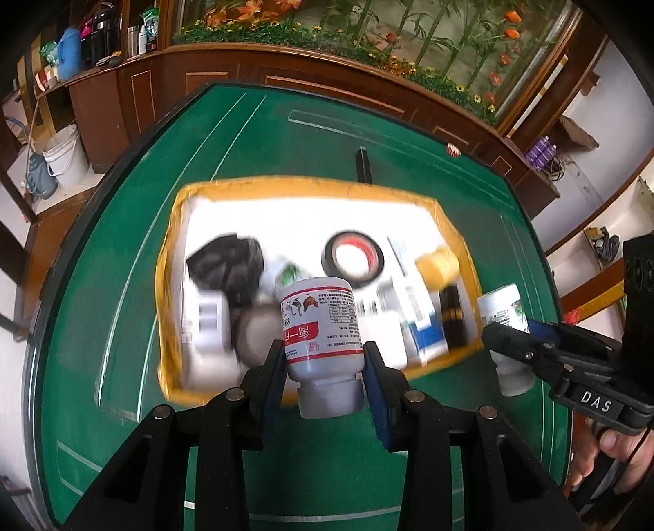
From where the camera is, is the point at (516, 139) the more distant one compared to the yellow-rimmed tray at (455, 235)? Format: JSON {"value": true}
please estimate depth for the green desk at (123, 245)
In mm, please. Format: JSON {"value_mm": 201}
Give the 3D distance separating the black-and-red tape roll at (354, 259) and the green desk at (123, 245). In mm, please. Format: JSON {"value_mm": 249}
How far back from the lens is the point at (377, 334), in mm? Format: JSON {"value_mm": 204}
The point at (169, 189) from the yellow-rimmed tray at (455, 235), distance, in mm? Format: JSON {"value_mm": 341}
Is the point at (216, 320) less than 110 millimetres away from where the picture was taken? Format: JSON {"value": false}
